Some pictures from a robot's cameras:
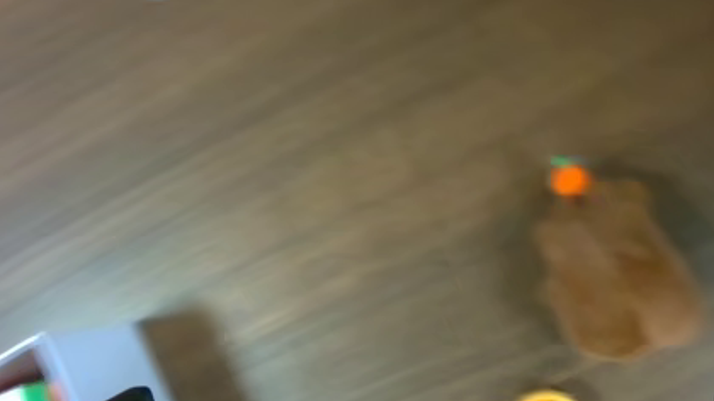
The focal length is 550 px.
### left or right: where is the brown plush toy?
right

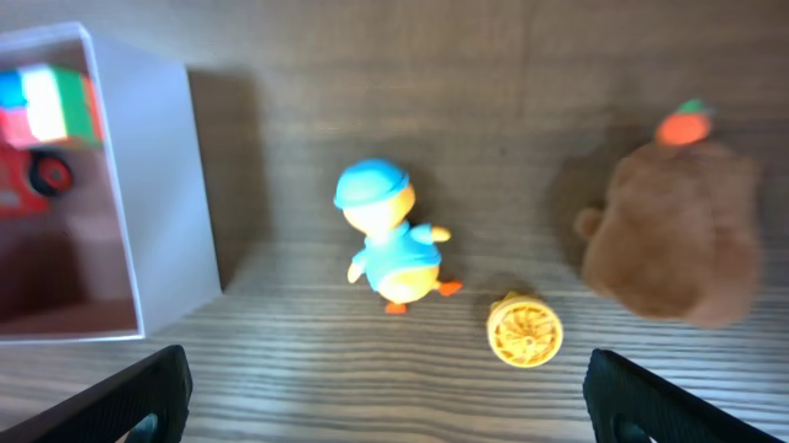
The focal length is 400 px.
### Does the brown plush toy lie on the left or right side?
right

